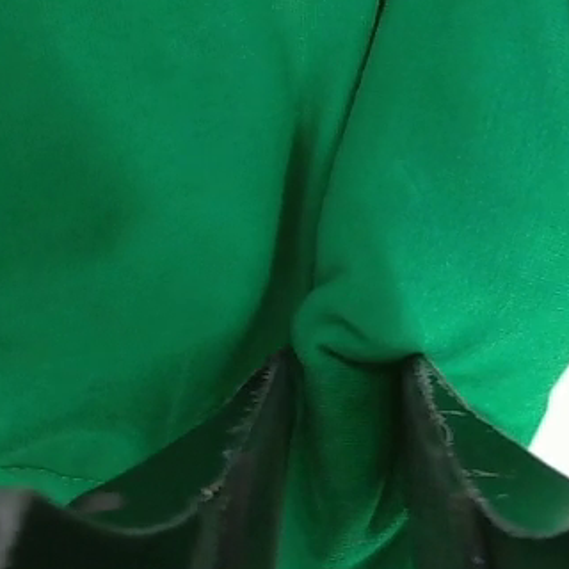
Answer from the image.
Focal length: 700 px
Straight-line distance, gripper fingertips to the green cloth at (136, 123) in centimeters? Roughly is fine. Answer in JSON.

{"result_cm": 7}

